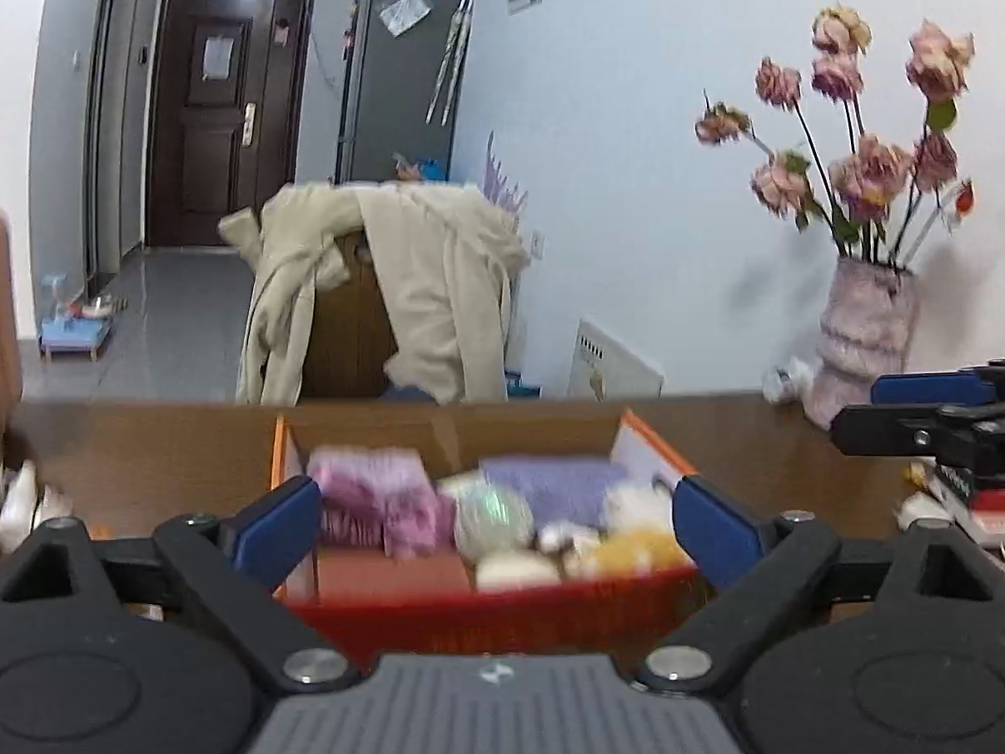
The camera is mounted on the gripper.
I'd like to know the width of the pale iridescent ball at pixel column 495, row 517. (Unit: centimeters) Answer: About 5.6 centimeters.
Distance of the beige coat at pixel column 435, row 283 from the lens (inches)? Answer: About 47.2 inches.
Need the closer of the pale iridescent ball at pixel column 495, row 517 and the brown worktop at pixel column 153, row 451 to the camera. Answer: The pale iridescent ball.
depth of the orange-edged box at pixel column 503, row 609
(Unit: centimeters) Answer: About 34.0 centimeters.
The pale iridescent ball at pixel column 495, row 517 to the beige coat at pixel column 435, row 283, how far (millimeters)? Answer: About 811 millimeters.
